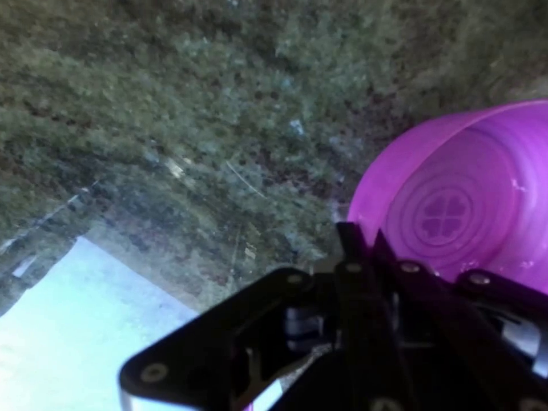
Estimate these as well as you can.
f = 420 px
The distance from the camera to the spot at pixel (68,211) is 208 mm.
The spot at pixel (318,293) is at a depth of 122 mm.
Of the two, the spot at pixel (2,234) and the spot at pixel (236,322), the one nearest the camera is the spot at pixel (236,322).
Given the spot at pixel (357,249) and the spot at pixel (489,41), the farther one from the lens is the spot at pixel (489,41).
